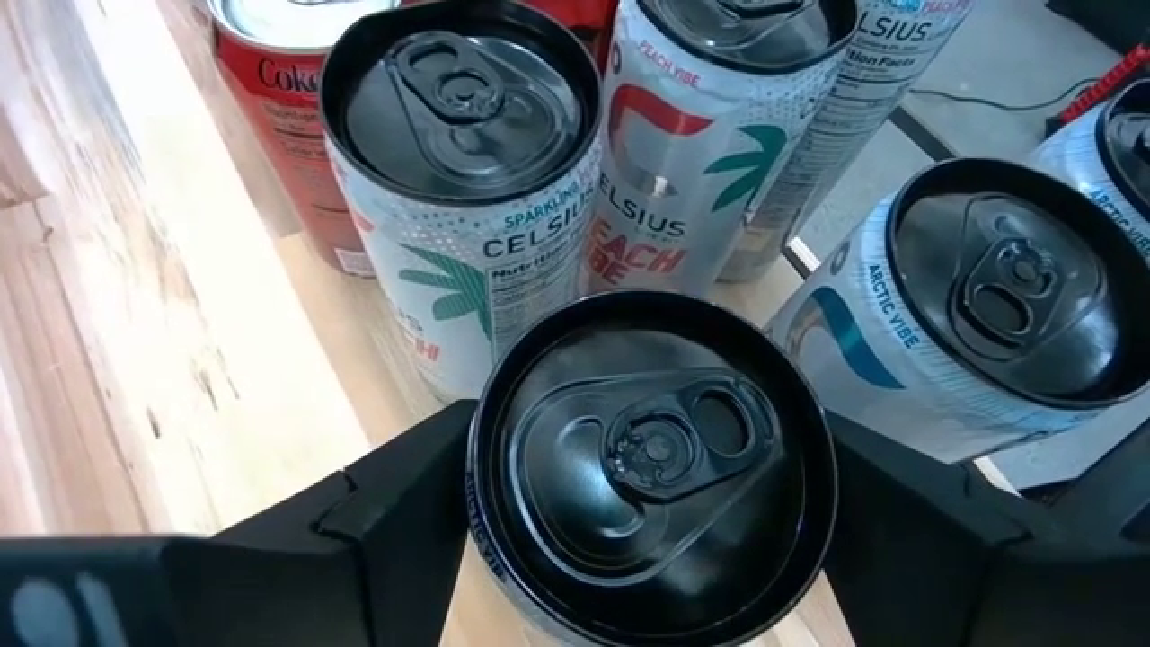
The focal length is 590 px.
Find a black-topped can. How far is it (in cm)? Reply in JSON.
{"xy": [653, 486], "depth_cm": 8.7}
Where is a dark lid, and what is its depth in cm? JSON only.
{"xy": [1019, 268], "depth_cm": 11.1}
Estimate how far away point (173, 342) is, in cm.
29.1
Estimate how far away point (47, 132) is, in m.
0.34
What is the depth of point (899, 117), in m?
1.70
